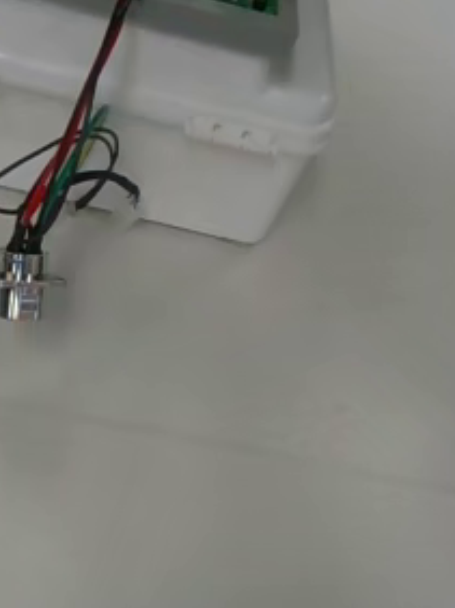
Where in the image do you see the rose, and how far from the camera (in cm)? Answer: rose not visible
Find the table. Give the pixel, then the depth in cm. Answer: 18,285, 36 cm
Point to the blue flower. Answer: not in the image
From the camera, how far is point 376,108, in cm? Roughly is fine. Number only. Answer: 63
